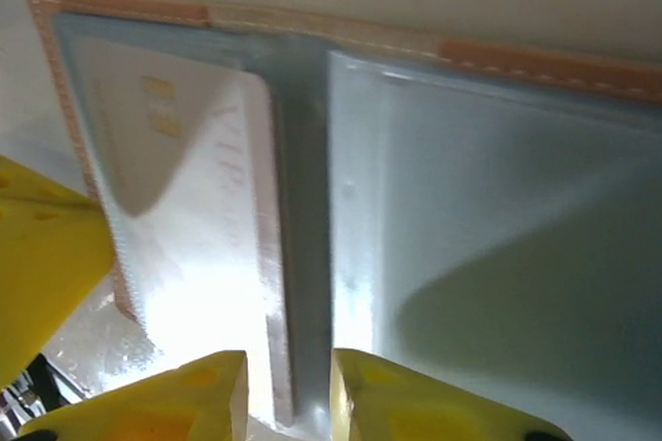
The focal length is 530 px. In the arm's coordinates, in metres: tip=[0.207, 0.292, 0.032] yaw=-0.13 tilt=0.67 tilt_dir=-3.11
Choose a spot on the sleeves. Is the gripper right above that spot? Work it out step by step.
Sleeves: pixel (393, 255)
Spot straight below the gripper: (335, 328)
Error right in the picture ≈ 0.009 m
Error up in the picture ≈ 0.022 m
Picture right, in the arm's axes = (cos(yaw), sin(yaw)) = (cos(-0.13), sin(-0.13)) = (0.992, -0.130)
Picture up, in the arm's axes = (-sin(yaw), cos(yaw)) = (0.130, 0.992)
Move = error right * picture right + error up * picture up = 0.009 * (0.992, -0.130) + 0.022 * (0.130, 0.992) = (0.012, 0.021) m
New position = tip + move = (0.207, 0.292) + (0.012, 0.021) = (0.219, 0.313) m
Distance to move = sqrt(0.012^2 + 0.021^2) = 0.024 m
Lined up (within 0.02 m)? 0.024 >= 0.02, so no
